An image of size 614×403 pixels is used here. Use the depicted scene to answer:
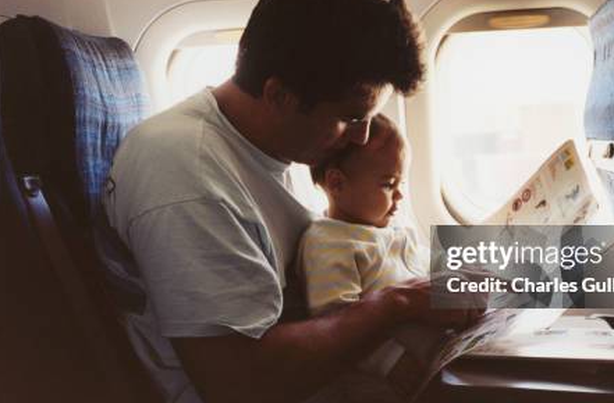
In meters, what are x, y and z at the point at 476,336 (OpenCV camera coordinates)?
(0.26, 0.21, 0.91)

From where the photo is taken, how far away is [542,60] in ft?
5.28

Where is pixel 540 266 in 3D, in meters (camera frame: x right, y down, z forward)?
(0.44, 0.12, 1.10)

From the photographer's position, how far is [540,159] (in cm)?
170

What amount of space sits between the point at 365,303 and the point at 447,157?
2.47 ft

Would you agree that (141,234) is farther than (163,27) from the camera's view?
No

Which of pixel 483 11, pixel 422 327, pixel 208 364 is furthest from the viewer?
pixel 483 11

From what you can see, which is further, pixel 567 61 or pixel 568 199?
pixel 567 61

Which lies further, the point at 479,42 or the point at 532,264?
the point at 479,42

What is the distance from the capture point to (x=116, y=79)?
1.19 metres

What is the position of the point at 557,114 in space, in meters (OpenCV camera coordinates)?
(0.72, -0.25, 1.67)

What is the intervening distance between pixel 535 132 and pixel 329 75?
91cm

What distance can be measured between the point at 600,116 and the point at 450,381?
59 centimetres

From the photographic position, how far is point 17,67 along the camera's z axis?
934mm

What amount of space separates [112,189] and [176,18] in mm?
833

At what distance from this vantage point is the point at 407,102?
1.56 m

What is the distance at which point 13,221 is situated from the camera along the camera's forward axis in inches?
32.6

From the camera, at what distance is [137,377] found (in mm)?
984

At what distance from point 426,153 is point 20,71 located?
100cm

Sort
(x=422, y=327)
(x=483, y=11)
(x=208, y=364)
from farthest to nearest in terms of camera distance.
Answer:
1. (x=483, y=11)
2. (x=422, y=327)
3. (x=208, y=364)

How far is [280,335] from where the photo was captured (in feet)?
3.00

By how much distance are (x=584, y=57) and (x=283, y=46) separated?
96cm

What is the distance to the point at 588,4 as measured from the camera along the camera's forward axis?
1393mm
